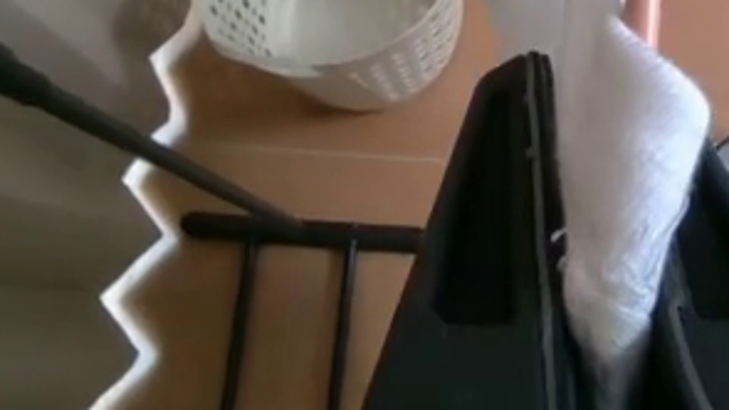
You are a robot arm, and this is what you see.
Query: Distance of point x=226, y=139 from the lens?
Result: About 141.4cm.
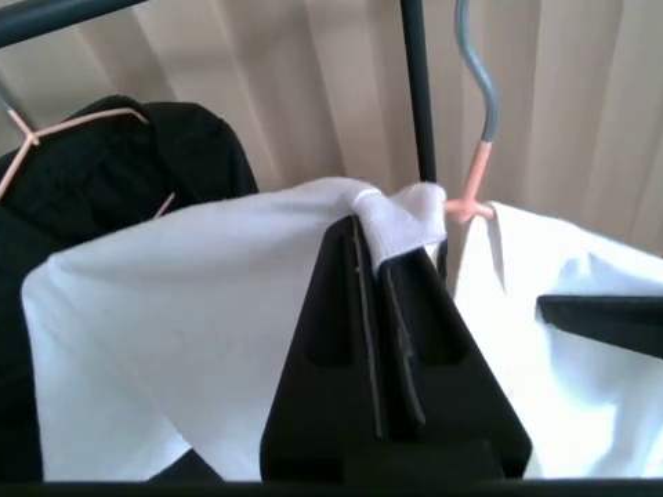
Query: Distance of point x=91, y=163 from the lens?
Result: About 42.0cm.
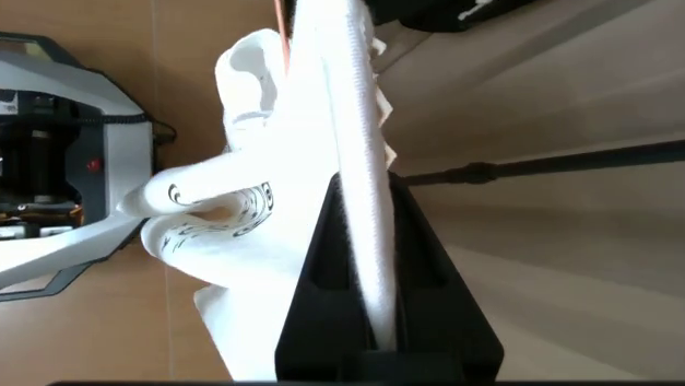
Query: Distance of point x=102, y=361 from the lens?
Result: About 99.7cm.
